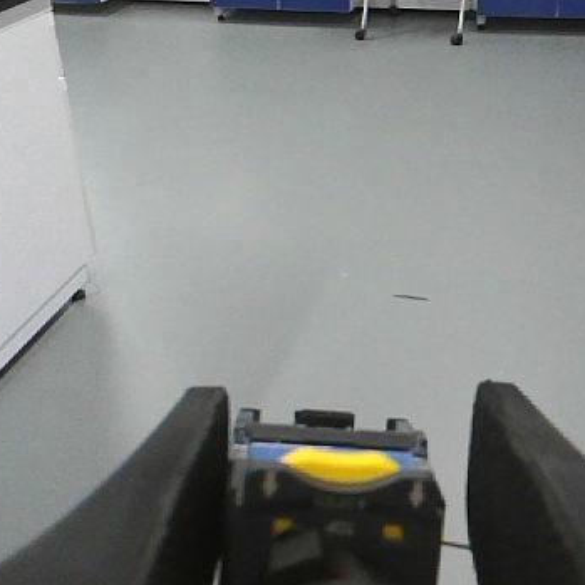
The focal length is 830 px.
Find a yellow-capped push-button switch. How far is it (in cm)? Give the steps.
Location: (322, 463)
Opposite edges: (282, 462), (399, 470)
Apparent size = sqrt((399 - 282)**2 + (470 - 462)**2) = 117 px
Actual size ~ 1.5 cm
Depth = focal length * actual size / apparent size = 830 * 1.5 / 117 = 10.6 cm
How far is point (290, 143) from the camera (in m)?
3.003
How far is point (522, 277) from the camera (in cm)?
213.4
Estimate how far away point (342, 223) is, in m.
2.432
